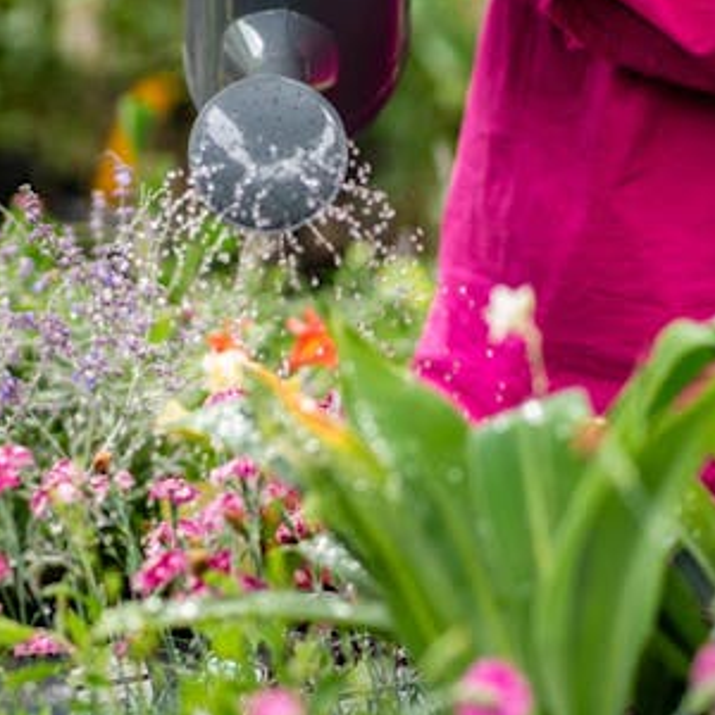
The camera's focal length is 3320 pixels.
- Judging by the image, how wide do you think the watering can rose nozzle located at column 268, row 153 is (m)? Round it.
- 0.1 metres
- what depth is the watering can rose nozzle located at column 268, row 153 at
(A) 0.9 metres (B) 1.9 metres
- (B) 1.9 metres
